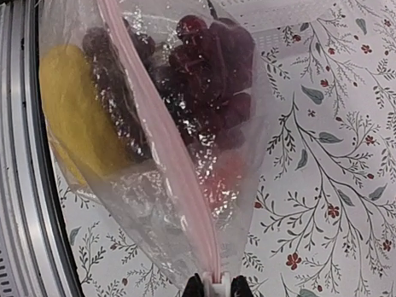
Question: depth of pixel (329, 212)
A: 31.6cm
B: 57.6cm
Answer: A

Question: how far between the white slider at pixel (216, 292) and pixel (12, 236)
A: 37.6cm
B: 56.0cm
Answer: A

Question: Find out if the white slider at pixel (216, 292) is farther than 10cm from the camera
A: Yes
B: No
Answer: B

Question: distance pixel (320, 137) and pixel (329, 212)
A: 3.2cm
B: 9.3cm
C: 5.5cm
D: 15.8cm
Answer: B

